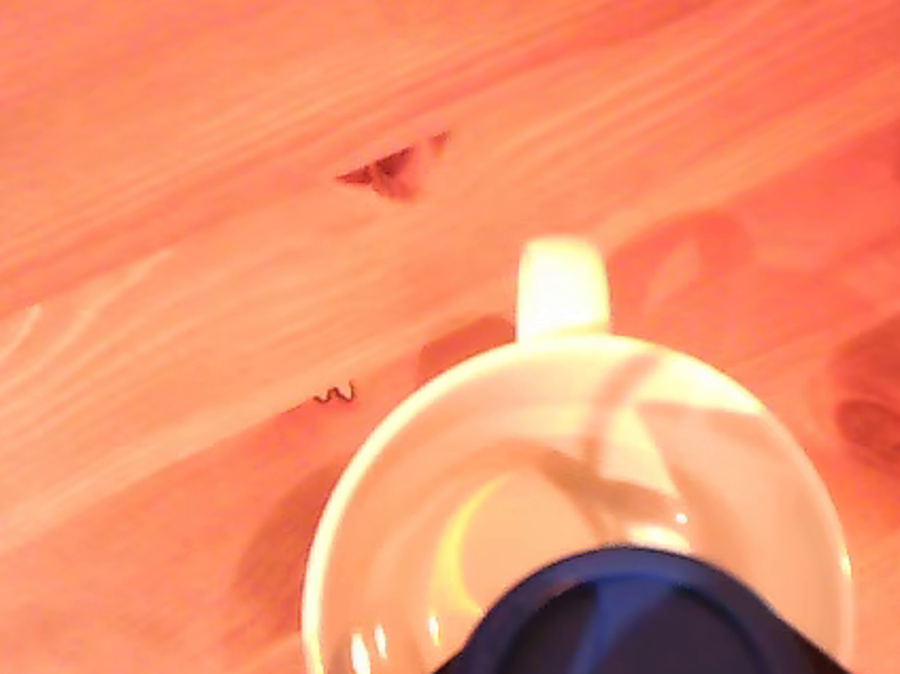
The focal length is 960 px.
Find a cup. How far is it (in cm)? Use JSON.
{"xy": [575, 439], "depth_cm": 18.6}
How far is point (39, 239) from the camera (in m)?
0.227
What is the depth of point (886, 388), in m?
0.246
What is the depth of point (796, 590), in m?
0.156
